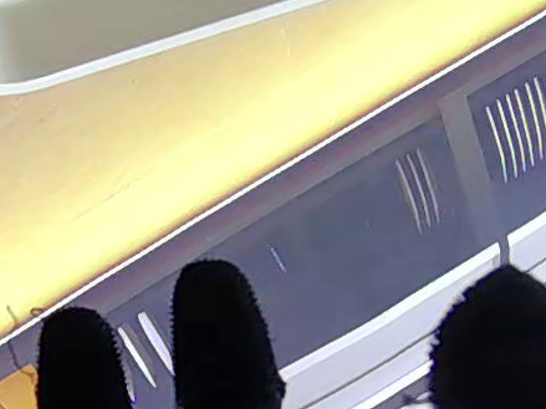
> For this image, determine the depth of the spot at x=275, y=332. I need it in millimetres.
685
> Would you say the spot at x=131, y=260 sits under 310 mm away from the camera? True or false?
False.
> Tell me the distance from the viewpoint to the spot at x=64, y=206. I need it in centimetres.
54.6
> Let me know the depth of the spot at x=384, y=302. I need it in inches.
29.0
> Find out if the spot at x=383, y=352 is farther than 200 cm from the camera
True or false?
False.
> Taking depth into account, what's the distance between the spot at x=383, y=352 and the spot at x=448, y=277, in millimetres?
103
